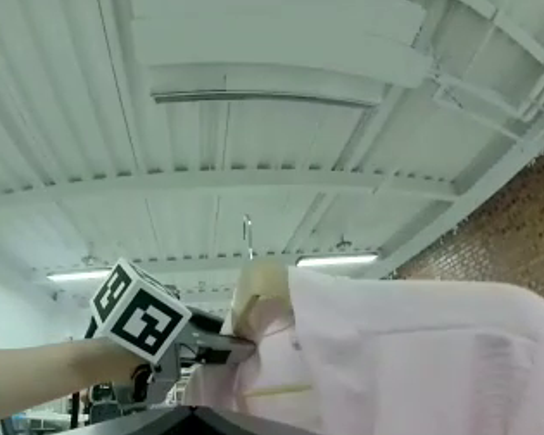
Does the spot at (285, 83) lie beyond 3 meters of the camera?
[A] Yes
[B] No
B
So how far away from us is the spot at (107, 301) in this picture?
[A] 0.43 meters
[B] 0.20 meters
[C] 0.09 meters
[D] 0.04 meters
B
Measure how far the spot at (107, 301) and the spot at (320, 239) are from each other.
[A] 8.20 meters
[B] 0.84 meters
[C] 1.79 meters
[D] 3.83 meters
D
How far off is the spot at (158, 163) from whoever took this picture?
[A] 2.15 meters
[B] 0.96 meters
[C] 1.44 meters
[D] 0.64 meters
A
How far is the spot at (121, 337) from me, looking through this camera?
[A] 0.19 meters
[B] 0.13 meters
A
